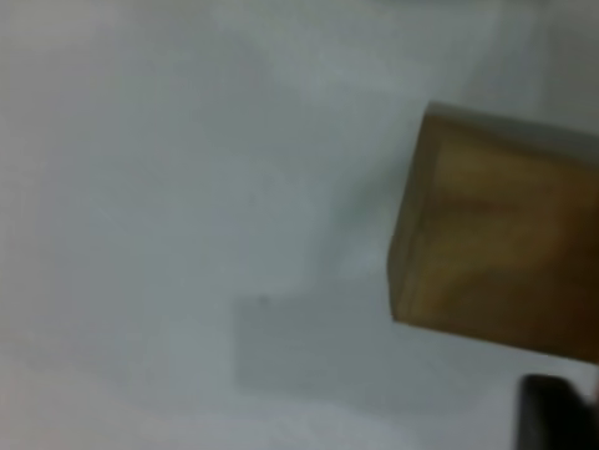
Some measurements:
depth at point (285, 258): 16 cm
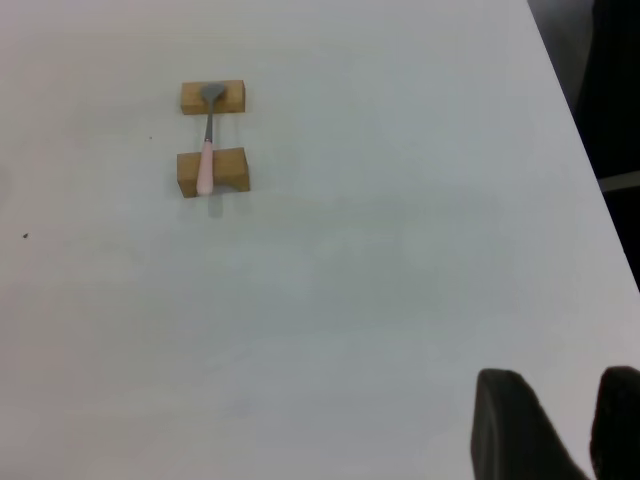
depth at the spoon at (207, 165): 52 cm
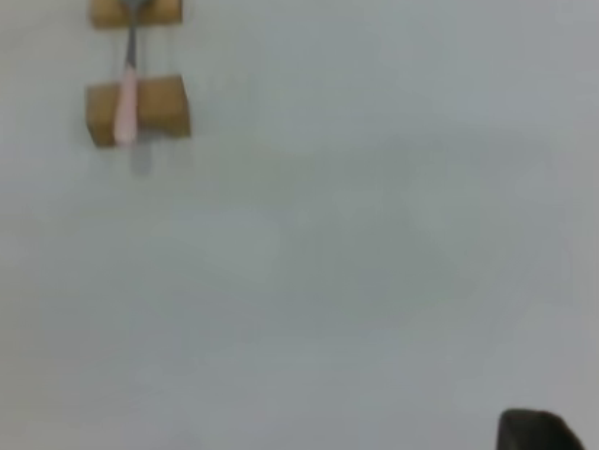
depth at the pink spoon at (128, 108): 52 cm
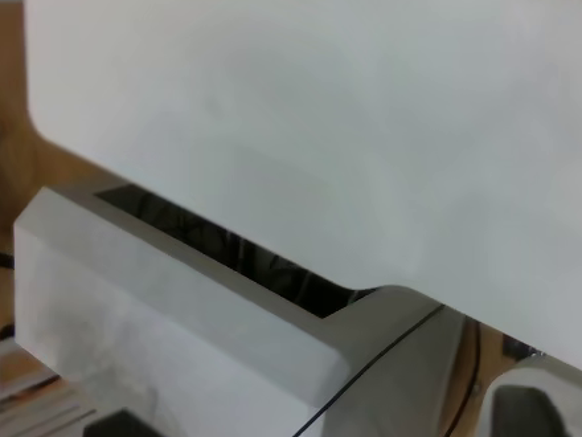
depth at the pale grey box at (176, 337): 95 cm
